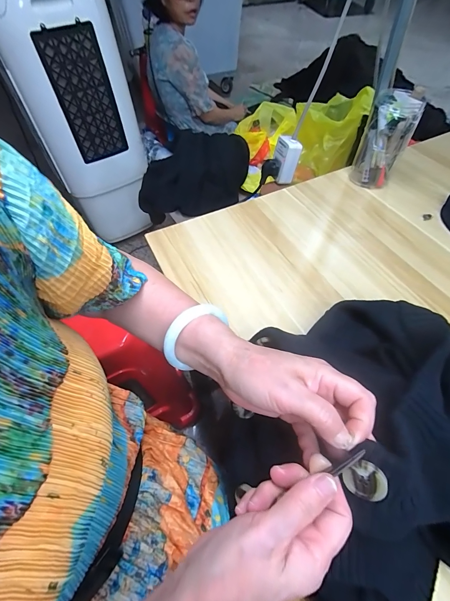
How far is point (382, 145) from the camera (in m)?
0.539
